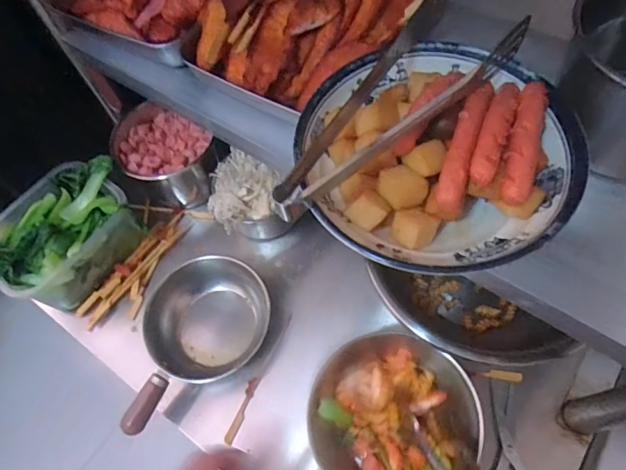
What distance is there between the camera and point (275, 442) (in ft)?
1.969

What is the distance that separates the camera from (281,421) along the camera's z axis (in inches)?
23.93

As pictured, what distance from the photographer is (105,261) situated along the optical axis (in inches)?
25.09

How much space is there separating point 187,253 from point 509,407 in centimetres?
47.9

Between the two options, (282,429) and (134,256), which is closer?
(282,429)

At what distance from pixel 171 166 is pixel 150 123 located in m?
0.106

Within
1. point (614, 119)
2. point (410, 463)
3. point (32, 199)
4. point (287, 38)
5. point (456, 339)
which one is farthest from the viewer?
point (32, 199)

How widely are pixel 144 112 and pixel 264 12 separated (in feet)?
1.110

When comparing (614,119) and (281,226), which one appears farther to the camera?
(281,226)

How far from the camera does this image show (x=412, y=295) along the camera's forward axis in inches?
23.47

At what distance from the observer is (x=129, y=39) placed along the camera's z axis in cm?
49.7

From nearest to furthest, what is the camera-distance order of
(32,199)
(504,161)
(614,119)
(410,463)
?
(504,161) → (614,119) → (410,463) → (32,199)

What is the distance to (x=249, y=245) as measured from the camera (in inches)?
26.27

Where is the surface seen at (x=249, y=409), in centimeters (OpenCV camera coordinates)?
(-8.6, 23.9, 61.1)

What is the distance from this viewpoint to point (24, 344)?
1.527 m

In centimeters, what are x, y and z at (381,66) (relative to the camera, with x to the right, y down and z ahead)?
(5.3, -13.0, 34.5)

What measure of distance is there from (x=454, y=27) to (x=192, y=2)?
288 millimetres

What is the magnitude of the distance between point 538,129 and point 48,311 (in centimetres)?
65.3

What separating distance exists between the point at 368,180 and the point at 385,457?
0.332 m

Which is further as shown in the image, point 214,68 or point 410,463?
point 410,463

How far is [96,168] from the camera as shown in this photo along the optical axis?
24.35 inches

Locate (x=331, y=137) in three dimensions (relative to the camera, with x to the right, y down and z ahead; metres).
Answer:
(0.013, -0.071, 0.326)

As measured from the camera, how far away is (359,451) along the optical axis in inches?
20.59
